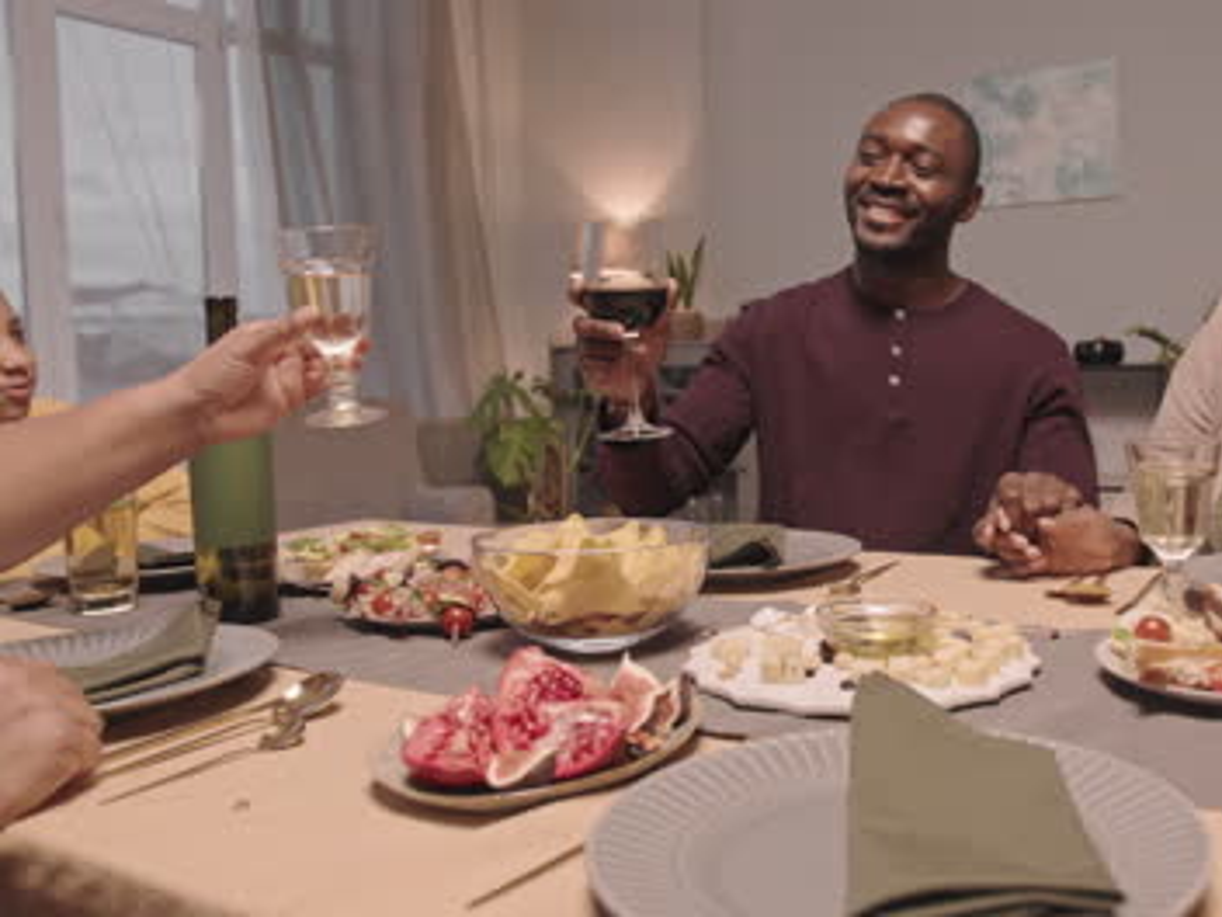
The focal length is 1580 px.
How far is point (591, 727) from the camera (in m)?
1.014
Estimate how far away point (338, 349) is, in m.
1.401
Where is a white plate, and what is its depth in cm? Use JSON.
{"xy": [834, 682], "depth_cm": 118.0}
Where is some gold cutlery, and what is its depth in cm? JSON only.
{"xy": [223, 724], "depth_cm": 116.5}
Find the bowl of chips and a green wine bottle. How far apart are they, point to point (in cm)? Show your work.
Bowl of chips: pixel (591, 578), depth ~ 126.1 cm
Green wine bottle: pixel (234, 512), depth ~ 147.4 cm
Difference across the image ~ 36.6 cm
Depth difference = 147.4 - 126.1 = 21.3 cm
Straight-line distance = sqrt(difference across the image**2 + depth difference**2) = sqrt(36.6**2 + 21.3**2) = 42.3 cm
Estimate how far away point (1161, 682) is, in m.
1.158
